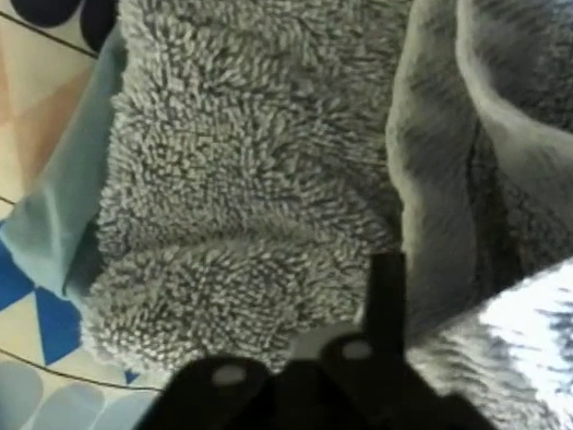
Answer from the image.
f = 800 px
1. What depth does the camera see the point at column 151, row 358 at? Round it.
Around 19cm.
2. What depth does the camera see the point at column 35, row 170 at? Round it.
Around 21cm.
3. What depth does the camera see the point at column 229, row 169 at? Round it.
Around 18cm.
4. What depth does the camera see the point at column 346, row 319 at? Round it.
Around 18cm.
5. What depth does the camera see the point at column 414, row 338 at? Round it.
Around 15cm.
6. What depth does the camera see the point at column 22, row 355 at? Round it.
Around 24cm.
